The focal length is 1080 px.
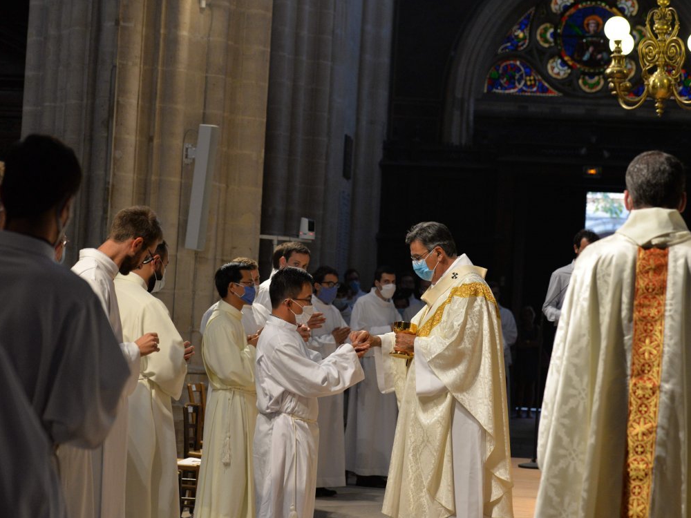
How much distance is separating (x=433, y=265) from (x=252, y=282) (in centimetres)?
126

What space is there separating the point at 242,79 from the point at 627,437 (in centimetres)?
591

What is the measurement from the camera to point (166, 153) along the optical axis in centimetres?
853

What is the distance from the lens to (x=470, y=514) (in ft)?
17.5

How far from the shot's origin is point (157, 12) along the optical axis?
854 centimetres

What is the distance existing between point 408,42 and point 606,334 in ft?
54.1

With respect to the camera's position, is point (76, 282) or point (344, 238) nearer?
point (76, 282)

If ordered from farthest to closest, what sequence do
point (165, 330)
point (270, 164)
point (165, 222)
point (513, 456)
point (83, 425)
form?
point (270, 164), point (513, 456), point (165, 222), point (165, 330), point (83, 425)

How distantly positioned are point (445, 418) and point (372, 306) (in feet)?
14.8

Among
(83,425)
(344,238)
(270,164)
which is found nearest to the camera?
(83,425)

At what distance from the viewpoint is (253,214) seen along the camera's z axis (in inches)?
353

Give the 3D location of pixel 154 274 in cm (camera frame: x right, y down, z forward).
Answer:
(-101, 8, 569)

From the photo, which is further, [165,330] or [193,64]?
[193,64]

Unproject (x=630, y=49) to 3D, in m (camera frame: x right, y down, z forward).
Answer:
(2.51, -1.85, 9.52)

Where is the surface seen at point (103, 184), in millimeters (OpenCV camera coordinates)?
(-1982, -608, 8837)

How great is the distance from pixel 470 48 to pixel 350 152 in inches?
155

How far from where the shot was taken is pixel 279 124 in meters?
13.3

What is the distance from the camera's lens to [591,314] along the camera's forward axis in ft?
12.4

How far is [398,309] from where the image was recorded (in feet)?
41.2

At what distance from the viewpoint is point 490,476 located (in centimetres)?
542

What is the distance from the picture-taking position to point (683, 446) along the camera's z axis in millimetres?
3680

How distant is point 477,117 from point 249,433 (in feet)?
48.2

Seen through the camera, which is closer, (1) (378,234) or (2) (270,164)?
(2) (270,164)
